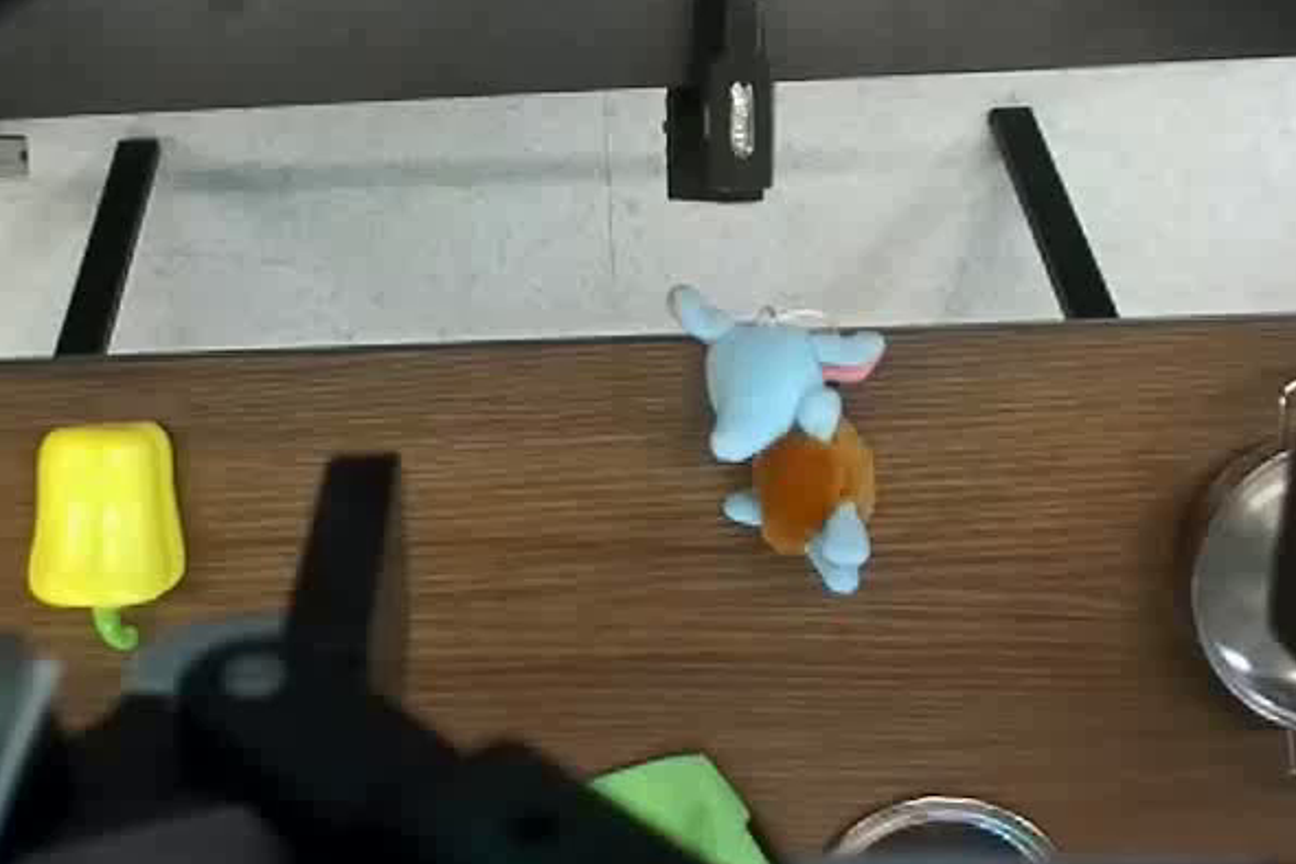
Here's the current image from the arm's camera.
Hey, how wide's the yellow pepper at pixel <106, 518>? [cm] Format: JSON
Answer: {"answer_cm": 4.9}
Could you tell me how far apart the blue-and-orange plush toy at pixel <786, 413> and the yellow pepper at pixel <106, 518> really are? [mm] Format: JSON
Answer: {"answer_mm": 222}
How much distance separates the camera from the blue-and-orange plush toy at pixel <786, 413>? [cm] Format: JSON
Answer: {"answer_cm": 52.1}
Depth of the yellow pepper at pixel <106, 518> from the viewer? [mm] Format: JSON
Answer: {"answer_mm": 518}
